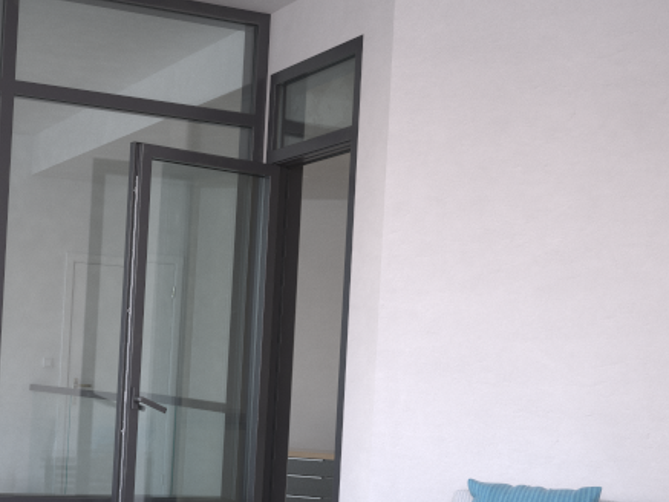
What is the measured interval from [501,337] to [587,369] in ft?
1.14

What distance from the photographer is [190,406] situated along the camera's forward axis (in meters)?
6.10

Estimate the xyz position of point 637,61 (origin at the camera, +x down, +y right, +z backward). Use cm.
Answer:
(-70, 113, -528)

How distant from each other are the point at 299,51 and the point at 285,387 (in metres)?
1.57

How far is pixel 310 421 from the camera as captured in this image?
10.5 metres

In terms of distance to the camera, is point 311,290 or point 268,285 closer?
point 268,285

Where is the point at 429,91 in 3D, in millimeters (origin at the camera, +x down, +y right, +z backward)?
(-628, 372, -5511)

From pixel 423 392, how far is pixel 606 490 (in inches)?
31.3

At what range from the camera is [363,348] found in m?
5.55

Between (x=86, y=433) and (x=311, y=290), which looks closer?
(x=86, y=433)

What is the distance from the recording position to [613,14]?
17.5ft

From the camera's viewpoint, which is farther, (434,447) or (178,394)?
(178,394)

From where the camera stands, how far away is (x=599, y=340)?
5203mm

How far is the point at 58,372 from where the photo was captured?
6060 millimetres

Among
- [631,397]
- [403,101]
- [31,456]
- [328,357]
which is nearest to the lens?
[631,397]

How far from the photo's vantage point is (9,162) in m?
6.00

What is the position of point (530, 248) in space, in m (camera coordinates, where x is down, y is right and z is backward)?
(0.00, 0.75, -5.32)

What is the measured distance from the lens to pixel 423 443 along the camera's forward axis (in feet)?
17.5

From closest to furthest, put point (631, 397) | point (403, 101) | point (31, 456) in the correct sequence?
point (631, 397)
point (403, 101)
point (31, 456)

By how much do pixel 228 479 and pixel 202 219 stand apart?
3.95 feet

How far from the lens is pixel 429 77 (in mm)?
5516

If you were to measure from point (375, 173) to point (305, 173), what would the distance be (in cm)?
392

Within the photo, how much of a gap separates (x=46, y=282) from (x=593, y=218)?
2.42 m
